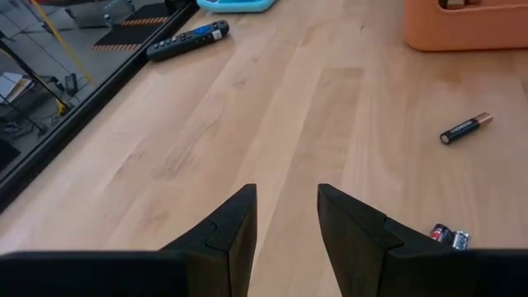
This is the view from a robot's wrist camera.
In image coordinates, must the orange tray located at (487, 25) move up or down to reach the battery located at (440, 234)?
down
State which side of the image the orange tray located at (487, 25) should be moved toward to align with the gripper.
left
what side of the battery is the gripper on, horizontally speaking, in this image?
left
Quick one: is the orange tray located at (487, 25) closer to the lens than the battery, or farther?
farther
